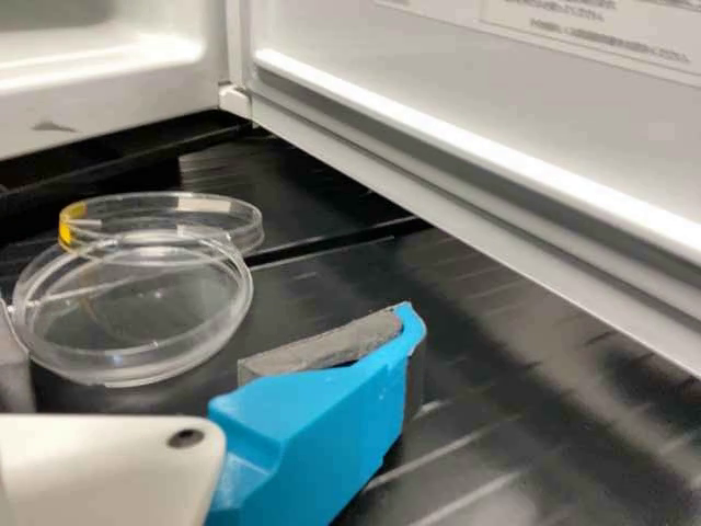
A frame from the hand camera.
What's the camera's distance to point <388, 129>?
roughly 9.2in
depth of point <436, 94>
roughly 8.2in
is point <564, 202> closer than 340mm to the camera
yep
